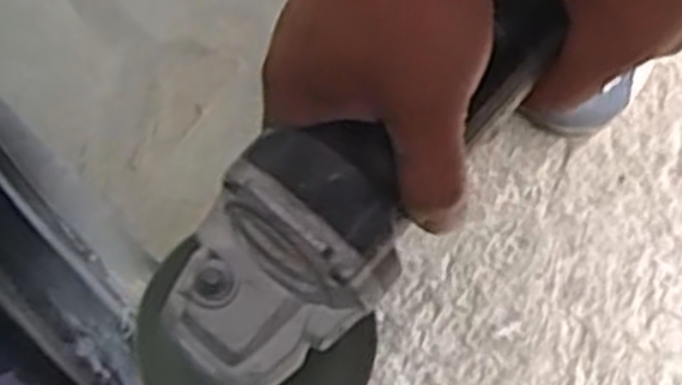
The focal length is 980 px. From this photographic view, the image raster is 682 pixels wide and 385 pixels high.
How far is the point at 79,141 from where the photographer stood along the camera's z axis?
768 mm

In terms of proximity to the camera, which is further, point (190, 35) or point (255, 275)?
point (190, 35)

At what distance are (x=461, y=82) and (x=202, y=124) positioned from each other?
460 millimetres

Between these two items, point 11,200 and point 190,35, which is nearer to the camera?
point 11,200

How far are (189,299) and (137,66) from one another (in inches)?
18.00

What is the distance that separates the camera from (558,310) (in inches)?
30.08

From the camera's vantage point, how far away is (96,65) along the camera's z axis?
2.578 ft

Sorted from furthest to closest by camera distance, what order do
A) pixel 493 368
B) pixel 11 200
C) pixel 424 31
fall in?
pixel 493 368, pixel 11 200, pixel 424 31

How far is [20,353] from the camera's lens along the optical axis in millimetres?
361

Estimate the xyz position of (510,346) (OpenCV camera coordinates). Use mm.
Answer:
(127, 115, 752)

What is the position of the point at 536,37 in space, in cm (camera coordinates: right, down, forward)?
(7.5, -6.0, 38.4)

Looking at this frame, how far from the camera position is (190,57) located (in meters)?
0.790

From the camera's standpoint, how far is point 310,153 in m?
0.346

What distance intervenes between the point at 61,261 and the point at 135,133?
0.365 metres

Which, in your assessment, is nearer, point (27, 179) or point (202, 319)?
point (202, 319)

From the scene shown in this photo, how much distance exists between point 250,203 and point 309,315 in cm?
4.7

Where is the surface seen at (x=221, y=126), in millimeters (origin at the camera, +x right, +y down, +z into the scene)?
(-95, -53, 772)

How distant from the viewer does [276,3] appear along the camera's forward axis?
80.6 cm

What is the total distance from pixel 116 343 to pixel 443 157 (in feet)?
0.557

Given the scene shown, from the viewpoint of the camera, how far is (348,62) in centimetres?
34.5

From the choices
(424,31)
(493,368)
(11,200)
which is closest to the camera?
(424,31)

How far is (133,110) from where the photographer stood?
78.0cm

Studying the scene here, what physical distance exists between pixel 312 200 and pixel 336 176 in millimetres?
12
